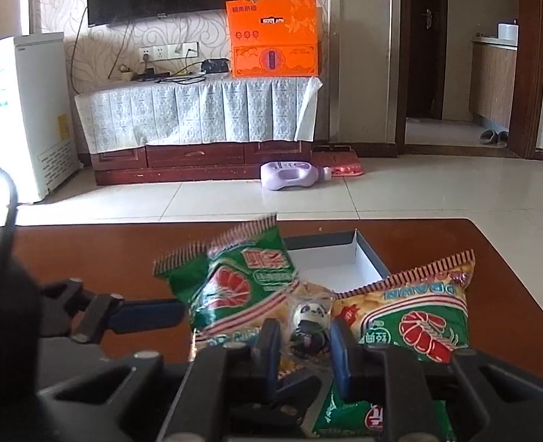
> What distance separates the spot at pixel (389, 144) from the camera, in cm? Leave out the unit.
230.6
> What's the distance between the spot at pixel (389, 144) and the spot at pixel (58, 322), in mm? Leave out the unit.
2341
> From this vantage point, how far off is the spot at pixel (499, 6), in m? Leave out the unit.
2.924
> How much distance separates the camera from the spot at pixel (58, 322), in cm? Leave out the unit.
16.5
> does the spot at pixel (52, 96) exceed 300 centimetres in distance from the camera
No
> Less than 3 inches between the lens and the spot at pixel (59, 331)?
No
